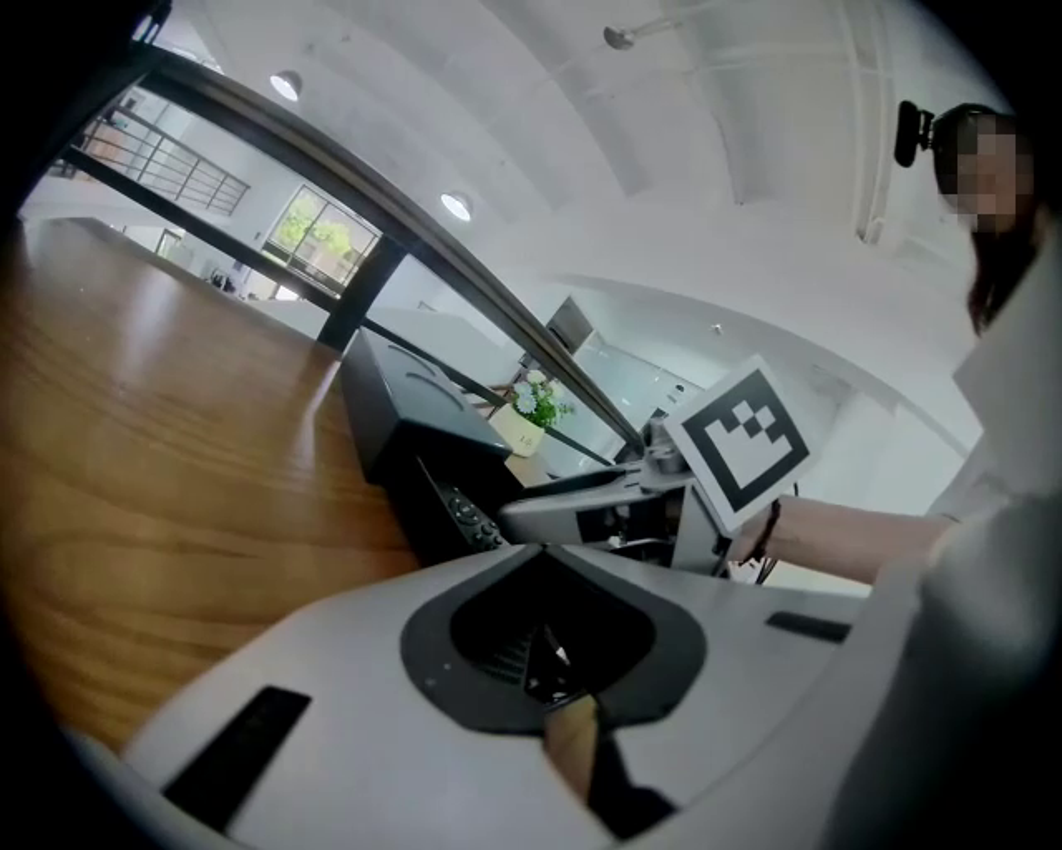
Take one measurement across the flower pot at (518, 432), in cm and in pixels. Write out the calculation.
Real size ≈ 11.7 cm
Opposite edges: (494, 415), (537, 446)
Apparent size = sqrt((537 - 494)^2 + (446 - 415)^2) = 53 px
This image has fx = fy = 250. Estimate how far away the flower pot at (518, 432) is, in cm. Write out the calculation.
Depth = focal length * real size / apparent size = 250 * 11.7 / 53 = 55.2 cm
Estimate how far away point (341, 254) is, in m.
3.25
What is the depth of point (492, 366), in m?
2.52
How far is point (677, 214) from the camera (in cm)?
188.2
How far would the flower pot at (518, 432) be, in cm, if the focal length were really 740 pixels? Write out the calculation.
Depth = focal length * real size / apparent size = 740 * 11.7 / 53 = 163.4 cm
